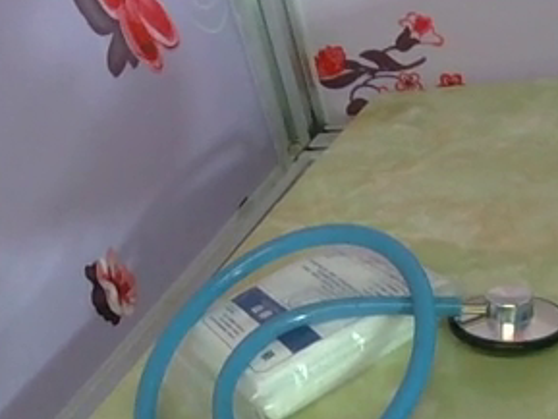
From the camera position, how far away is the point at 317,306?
296 mm

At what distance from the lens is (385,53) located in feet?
1.86

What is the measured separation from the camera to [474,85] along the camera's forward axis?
0.54 m

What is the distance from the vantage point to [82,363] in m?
0.43

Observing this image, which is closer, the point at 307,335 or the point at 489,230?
the point at 307,335

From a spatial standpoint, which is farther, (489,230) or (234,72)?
(234,72)

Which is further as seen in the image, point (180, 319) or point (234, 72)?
point (234, 72)

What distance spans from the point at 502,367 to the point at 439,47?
0.32 meters

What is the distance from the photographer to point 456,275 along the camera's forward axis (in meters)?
0.34

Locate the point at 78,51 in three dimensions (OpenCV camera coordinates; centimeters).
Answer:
(-11.2, -8.7, 43.6)

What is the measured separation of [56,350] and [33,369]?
18 mm

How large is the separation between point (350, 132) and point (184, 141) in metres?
0.11

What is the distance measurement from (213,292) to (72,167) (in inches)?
5.58

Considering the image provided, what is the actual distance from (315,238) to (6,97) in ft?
0.59

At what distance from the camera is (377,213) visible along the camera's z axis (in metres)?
0.42

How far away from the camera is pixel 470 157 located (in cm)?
44.3

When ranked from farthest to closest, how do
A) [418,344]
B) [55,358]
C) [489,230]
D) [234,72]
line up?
[234,72] > [55,358] > [489,230] > [418,344]

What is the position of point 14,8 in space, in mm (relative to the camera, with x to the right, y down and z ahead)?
(-134, -100, 398)

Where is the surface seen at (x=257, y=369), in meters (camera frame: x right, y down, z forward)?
(-0.008, 0.061, 0.284)

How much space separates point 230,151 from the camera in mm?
558

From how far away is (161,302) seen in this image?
1.571 feet

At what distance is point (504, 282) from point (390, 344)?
65mm

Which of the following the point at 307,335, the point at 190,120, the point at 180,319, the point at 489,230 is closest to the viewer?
the point at 307,335
